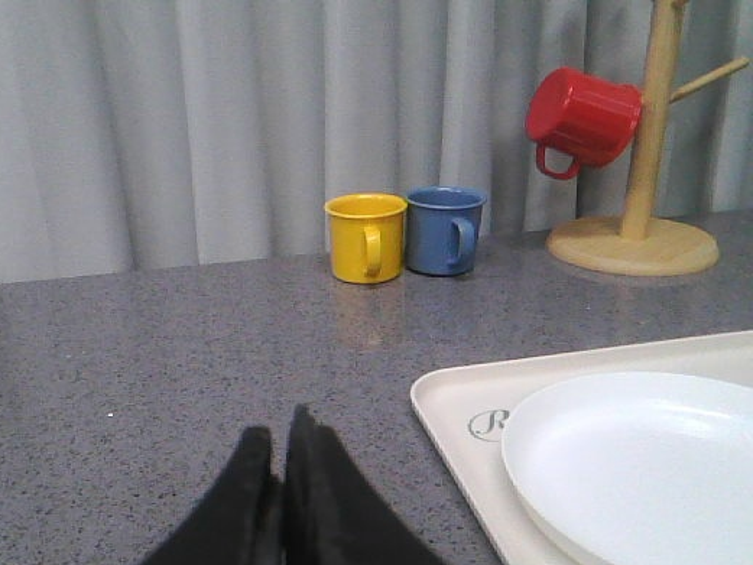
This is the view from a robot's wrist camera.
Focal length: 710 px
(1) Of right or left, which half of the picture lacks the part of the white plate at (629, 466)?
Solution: left
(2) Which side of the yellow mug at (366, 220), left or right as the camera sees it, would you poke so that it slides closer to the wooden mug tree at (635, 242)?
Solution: left
